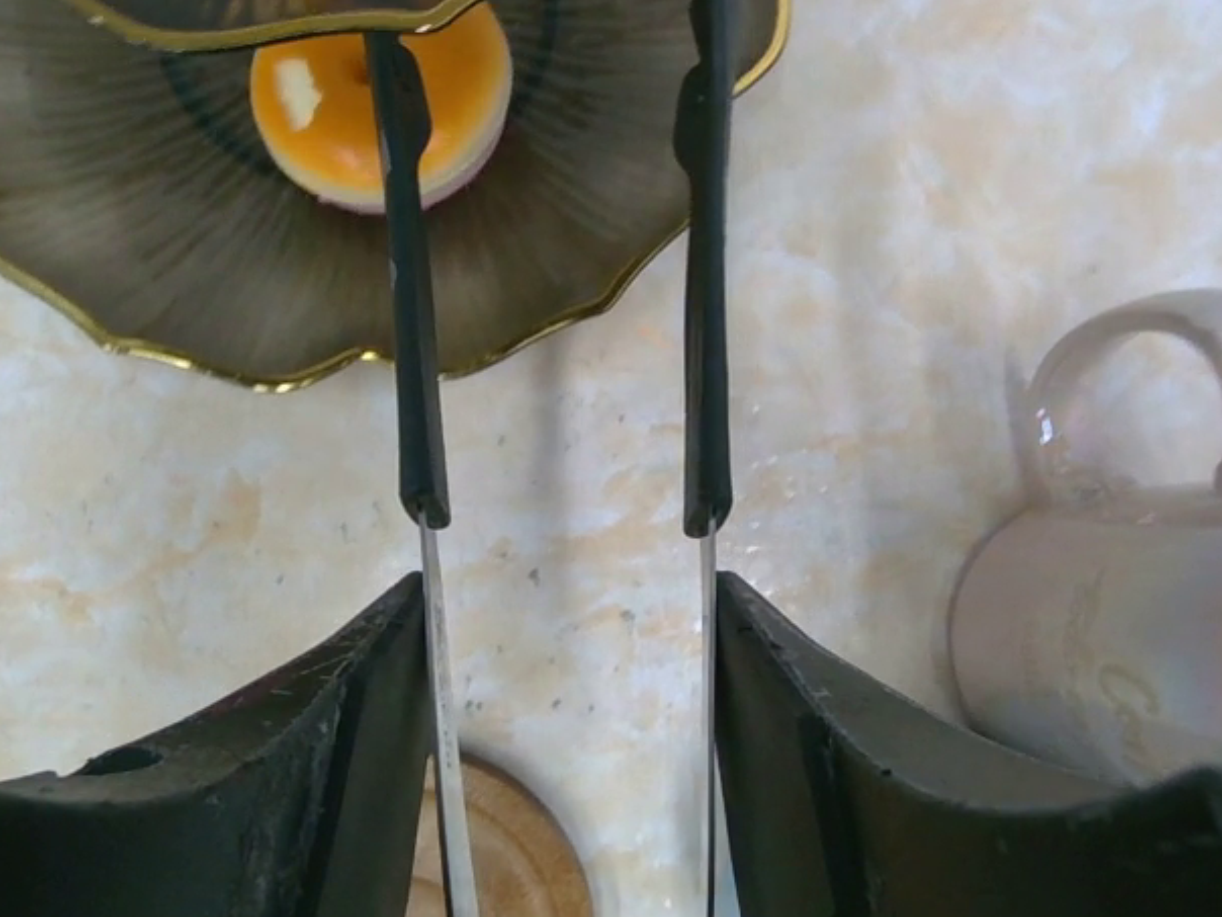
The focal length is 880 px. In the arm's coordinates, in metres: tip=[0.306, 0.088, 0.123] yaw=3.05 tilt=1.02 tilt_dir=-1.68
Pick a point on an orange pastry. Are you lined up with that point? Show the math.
Orange pastry: pixel (314, 116)
Where the gripper would land if lowered straight down: (569, 593)
Gap right in the image ≈ -0.065 m
Gap up in the image ≈ 0.116 m
Image right, in the arm's axes = (cos(yaw), sin(yaw)) = (cos(3.05), sin(3.05)) = (-0.996, 0.091)
Image up, in the arm's axes = (-sin(yaw), cos(yaw)) = (-0.091, -0.996)
Move = gap right · image right + gap up · image up = -0.065 · (-0.996, 0.091) + 0.116 · (-0.091, -0.996) = (0.054, -0.121) m
Goal = tip + move = (0.306, 0.088) + (0.054, -0.121) = (0.360, -0.033) m
Distance to move = √(0.054² + (-0.121)²) = 0.133 m
Lined up (within 0.02 m)? 0.133 ≥ 0.02, so no
